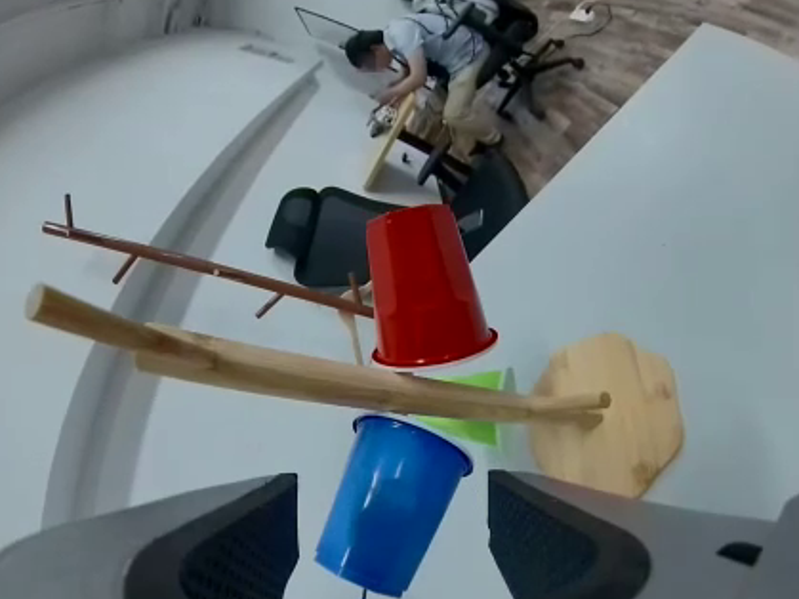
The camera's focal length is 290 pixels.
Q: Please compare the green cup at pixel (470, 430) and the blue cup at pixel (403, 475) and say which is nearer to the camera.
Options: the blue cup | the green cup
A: the blue cup
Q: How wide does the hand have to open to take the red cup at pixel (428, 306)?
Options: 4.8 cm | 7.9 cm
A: 4.8 cm
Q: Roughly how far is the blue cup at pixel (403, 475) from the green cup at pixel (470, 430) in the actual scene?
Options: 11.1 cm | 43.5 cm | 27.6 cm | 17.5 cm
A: 11.1 cm
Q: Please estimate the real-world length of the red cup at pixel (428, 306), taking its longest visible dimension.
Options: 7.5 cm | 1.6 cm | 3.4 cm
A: 7.5 cm
